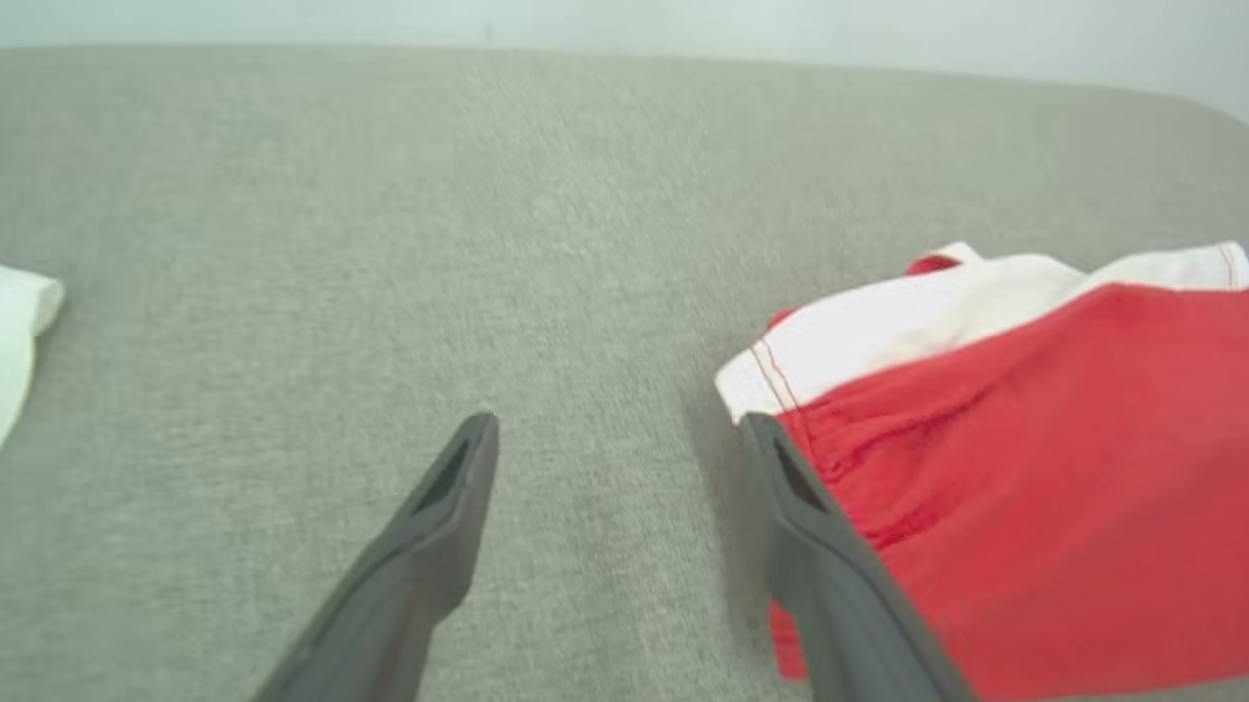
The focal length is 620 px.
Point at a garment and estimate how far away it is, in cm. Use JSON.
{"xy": [1227, 489], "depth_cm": 17.6}
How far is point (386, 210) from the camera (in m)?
0.221
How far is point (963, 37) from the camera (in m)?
0.591
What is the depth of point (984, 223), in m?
0.285
